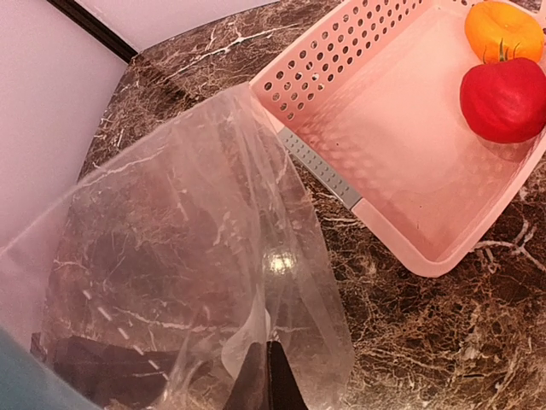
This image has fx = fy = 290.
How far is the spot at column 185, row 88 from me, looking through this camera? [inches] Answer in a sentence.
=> The distance between the lens and the spot at column 185, row 88 is 17.1 inches.
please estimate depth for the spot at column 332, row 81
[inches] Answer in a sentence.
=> In camera coordinates, the spot at column 332, row 81 has a depth of 11.0 inches.
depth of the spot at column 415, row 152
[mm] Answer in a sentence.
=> In camera coordinates, the spot at column 415, row 152 has a depth of 233 millimetres.
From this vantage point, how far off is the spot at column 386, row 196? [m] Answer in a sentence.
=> The depth of the spot at column 386, row 196 is 0.235 metres.
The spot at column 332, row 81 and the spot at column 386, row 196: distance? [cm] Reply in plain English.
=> Straight-line distance, the spot at column 332, row 81 to the spot at column 386, row 196: 13.2 centimetres.
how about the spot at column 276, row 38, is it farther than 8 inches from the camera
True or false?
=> True
